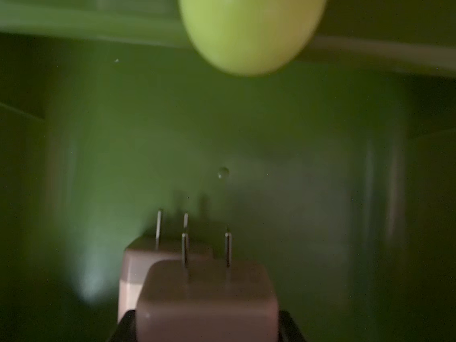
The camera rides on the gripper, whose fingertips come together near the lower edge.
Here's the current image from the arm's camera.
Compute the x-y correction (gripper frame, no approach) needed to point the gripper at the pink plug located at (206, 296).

left: 0.2 cm / up: 2.6 cm

